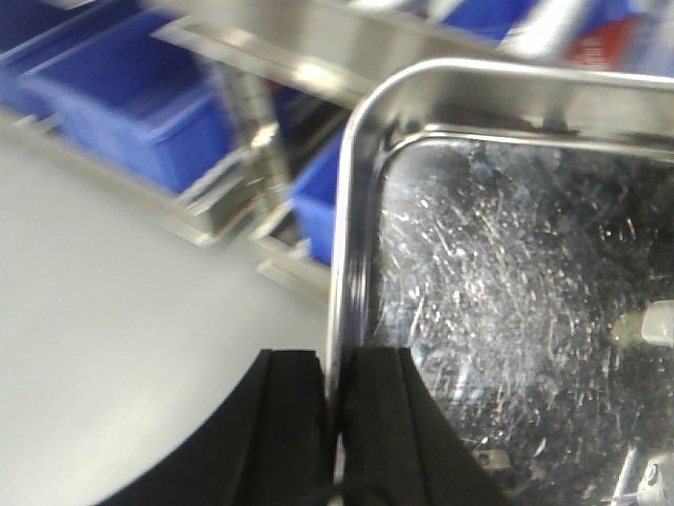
The z-distance from the camera to the spot at [63, 73] is fifty-five inches.
The spot at [80, 324] lies at roughly forty-three inches from the camera.
Looking at the spot at [291, 463] and the spot at [42, 425], the one further back is the spot at [42, 425].
From the viewpoint of this photo, the spot at [79, 386] is forty-one inches away.
From the viewpoint of this photo, the spot at [117, 432] is forty inches away.
